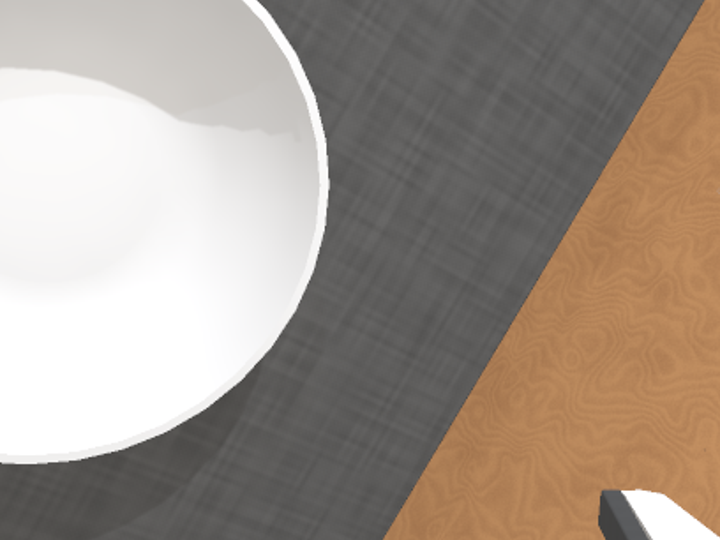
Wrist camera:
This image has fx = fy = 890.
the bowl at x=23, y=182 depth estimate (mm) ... 273
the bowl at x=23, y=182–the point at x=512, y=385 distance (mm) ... 262
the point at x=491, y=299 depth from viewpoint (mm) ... 356
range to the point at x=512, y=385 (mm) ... 444
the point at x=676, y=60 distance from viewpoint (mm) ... 444
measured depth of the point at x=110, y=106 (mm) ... 275
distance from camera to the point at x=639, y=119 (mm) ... 449
